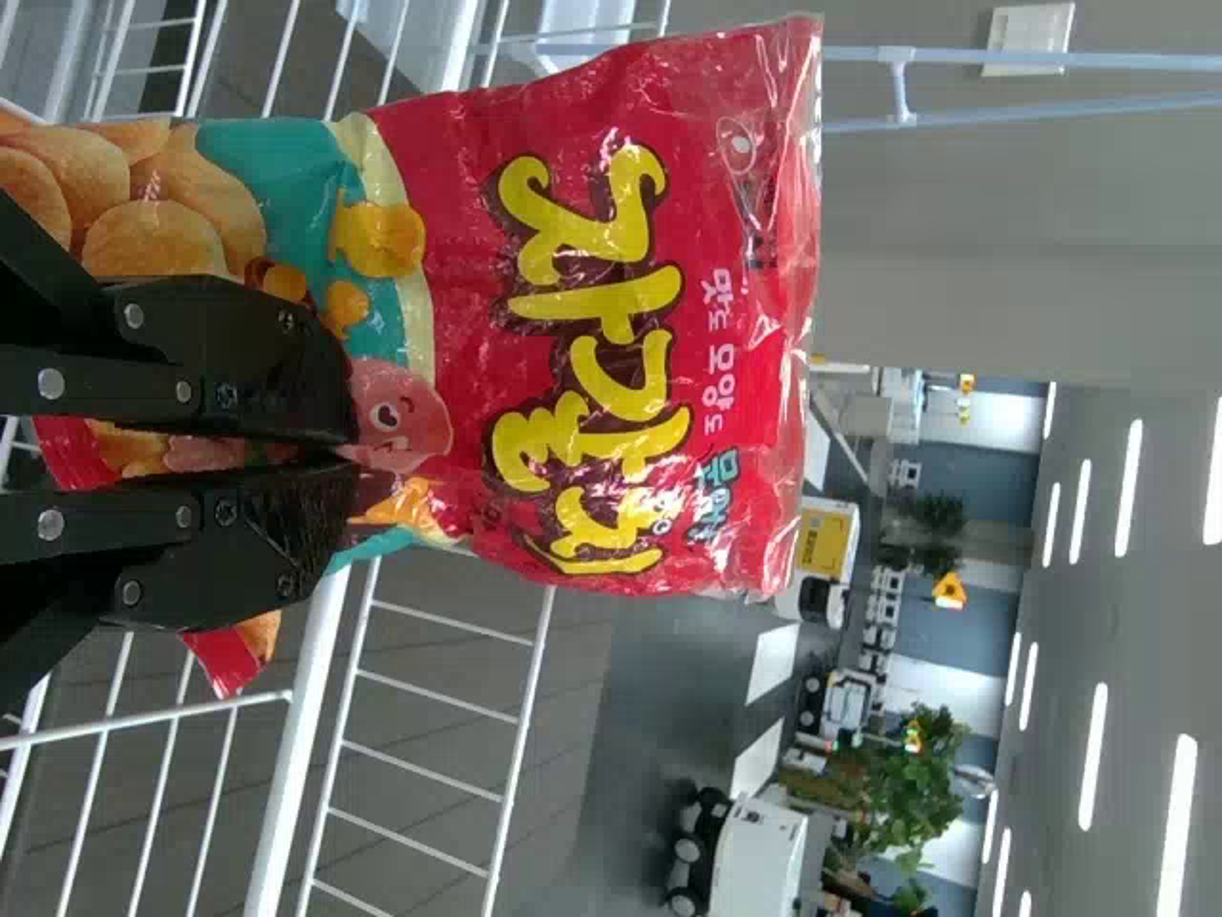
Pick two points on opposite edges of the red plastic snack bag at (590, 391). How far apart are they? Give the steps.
Actual size ≈ 14.3 cm
Edge pixels: (589, 587), (594, 62)
Size in the image = sqrt((594 - 589)^2 + (587 - 62)^2) = 525 px
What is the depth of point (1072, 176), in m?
1.15
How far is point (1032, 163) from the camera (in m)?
1.17
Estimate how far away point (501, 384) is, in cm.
18.8
